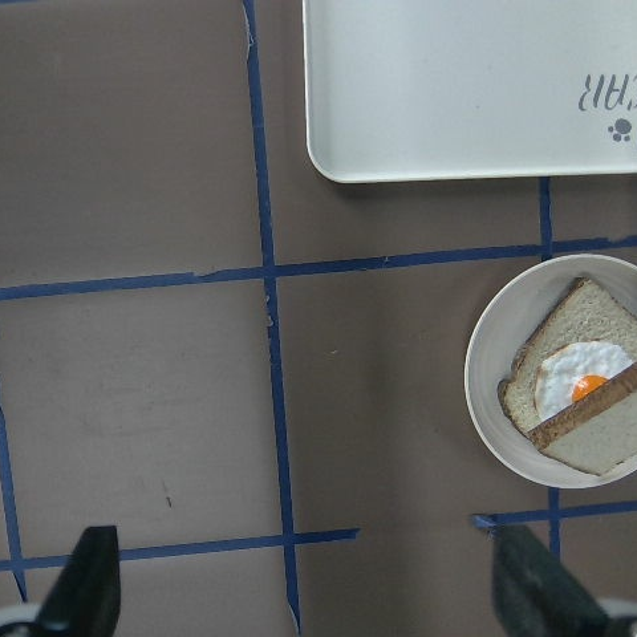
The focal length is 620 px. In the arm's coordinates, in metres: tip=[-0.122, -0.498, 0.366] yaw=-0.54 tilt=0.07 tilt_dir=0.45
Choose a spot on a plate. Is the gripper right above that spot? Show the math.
Plate: at (531, 295)
Where the gripper would land: (254, 366)
Error right in the picture ~ 0.237 m
Error up in the picture ~ 0.056 m
Picture right, in the arm's axes = (cos(yaw), sin(yaw)) = (cos(-0.54), sin(-0.54)) = (0.858, -0.514)
Picture up, in the arm's axes = (-sin(yaw), cos(yaw)) = (0.514, 0.858)
Move = error right * picture right + error up * picture up = 0.237 * (0.858, -0.514) + 0.056 * (0.514, 0.858) = (0.232, -0.074) m
New position = tip + move = (-0.122, -0.498) + (0.232, -0.074) = (0.110, -0.572) m
Length of the move = sqrt(0.232**2 + (-0.074)**2) = 0.244 m
Lined up (within 0.02 m)? 0.244 >= 0.02, so no
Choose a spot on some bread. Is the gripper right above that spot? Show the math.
Bread: at (625, 417)
Where the gripper would land: (254, 366)
Error right in the picture ~ 0.290 m
Error up in the picture ~ -0.041 m
Picture right, in the arm's axes = (cos(yaw), sin(yaw)) = (cos(-0.54), sin(-0.54)) = (0.858, -0.514)
Picture up, in the arm's axes = (-sin(yaw), cos(yaw)) = (0.514, 0.858)
Move = error right * picture right + error up * picture up = 0.290 * (0.858, -0.514) + (-0.041) * (0.514, 0.858) = (0.228, -0.184) m
New position = tip + move = (-0.122, -0.498) + (0.228, -0.184) = (0.106, -0.682) m
Length of the move = sqrt(0.228**2 + (-0.184)**2) = 0.293 m
Lined up (within 0.02 m)? 0.293 >= 0.02, so no
